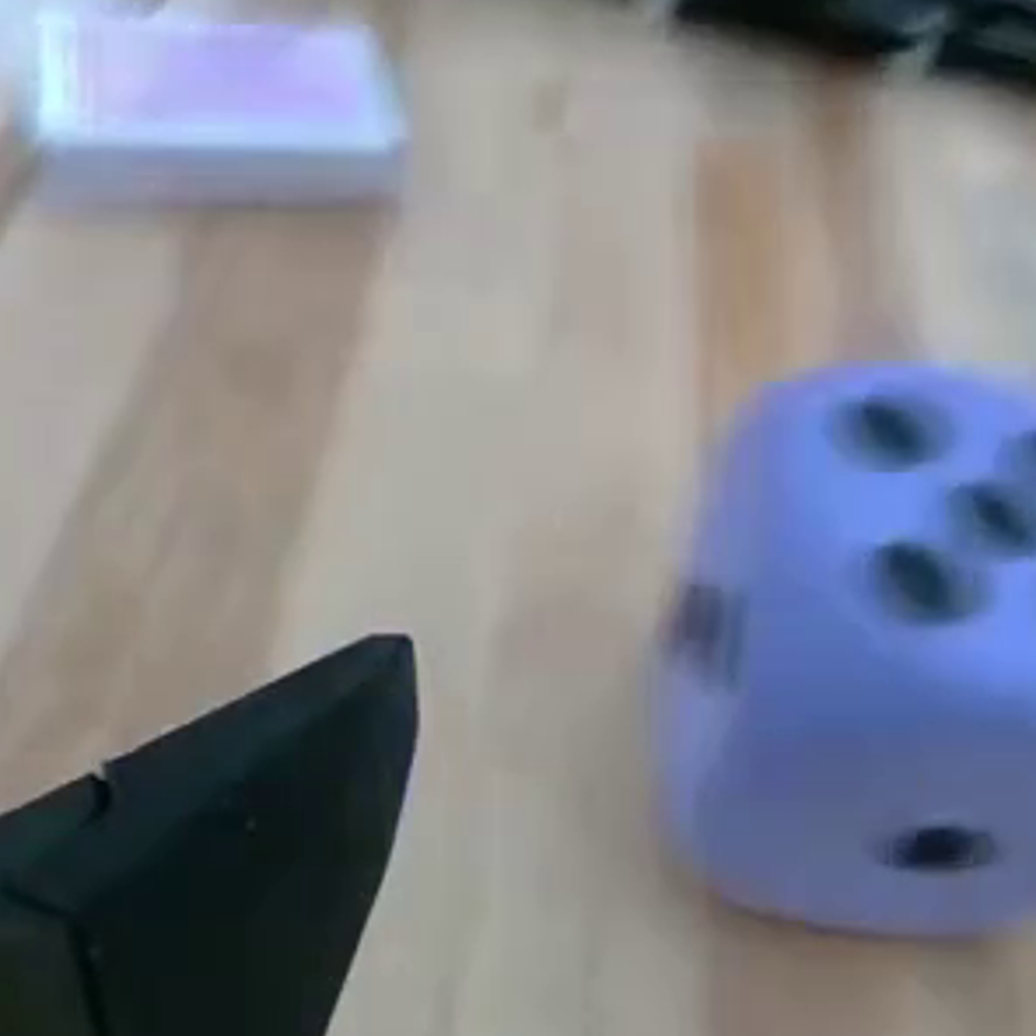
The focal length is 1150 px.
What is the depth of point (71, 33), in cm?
31.4
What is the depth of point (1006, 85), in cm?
49.7
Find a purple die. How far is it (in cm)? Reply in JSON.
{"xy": [915, 666], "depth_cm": 16.3}
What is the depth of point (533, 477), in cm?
27.5
